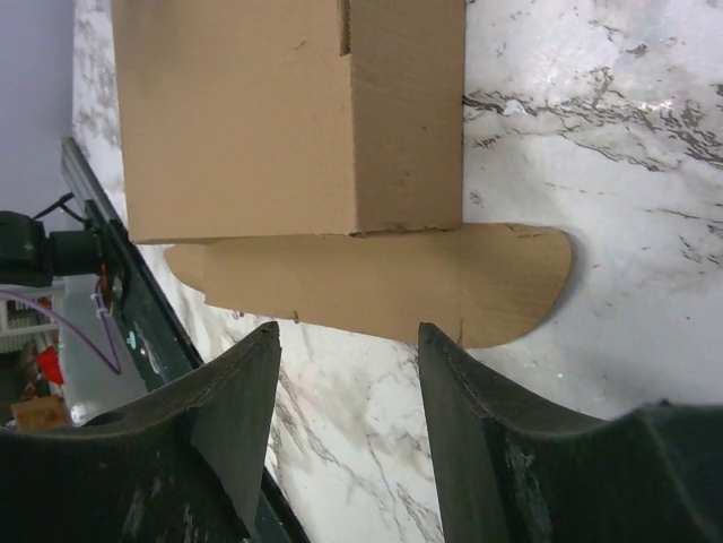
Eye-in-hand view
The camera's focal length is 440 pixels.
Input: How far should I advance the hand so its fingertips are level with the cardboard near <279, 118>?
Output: 84 mm
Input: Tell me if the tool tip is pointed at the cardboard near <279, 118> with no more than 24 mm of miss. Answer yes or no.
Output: No
